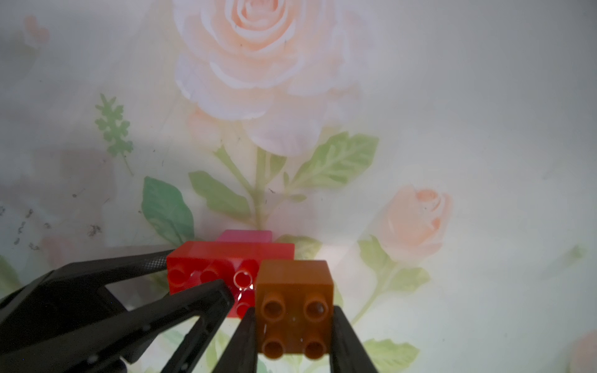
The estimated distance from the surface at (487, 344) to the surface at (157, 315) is twenty-one centimetres.
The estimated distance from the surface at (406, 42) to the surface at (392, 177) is seven centimetres.
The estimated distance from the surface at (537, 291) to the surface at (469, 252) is five centimetres.
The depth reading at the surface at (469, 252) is fourteen centimetres.
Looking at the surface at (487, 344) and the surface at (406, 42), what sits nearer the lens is the surface at (406, 42).
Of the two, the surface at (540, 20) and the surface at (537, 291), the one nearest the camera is the surface at (540, 20).
